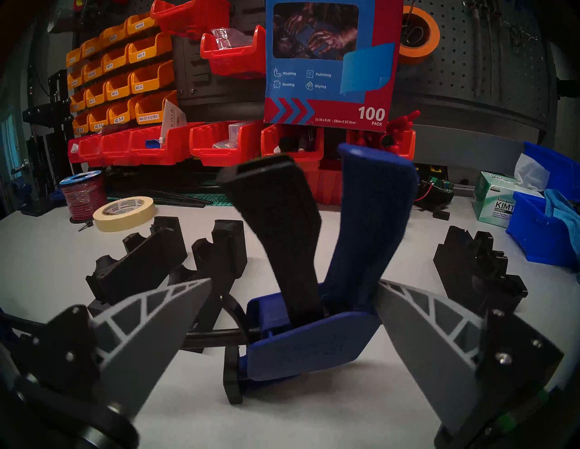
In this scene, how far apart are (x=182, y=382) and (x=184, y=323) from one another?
0.364ft

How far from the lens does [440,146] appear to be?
43.2cm

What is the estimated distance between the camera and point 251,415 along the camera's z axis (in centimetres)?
12.9

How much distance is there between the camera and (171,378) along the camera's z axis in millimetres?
149

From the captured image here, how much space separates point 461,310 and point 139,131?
0.58 metres

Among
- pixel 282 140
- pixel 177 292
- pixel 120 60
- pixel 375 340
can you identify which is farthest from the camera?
pixel 120 60

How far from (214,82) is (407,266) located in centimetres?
56.8

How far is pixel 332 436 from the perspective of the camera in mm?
116

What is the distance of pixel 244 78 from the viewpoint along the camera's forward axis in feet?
1.46

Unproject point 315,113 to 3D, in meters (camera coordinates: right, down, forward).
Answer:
(0.043, -0.157, 0.307)

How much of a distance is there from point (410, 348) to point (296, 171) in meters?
0.08

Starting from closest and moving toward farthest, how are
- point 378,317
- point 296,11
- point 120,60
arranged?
1. point 378,317
2. point 296,11
3. point 120,60

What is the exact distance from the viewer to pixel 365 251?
89mm

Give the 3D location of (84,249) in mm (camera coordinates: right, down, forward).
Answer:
(-323, 43, 307)

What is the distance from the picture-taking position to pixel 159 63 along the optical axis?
47.9 cm

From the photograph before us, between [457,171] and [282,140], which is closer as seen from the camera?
[282,140]

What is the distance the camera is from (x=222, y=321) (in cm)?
20.0

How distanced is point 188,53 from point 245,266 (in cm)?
54.8

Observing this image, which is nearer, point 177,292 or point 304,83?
point 177,292

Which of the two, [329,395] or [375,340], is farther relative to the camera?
[375,340]

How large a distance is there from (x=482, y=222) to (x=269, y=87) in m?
0.45

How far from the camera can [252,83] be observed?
1.609 ft

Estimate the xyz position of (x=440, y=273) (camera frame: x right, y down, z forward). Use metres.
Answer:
(0.187, 0.062, 0.247)
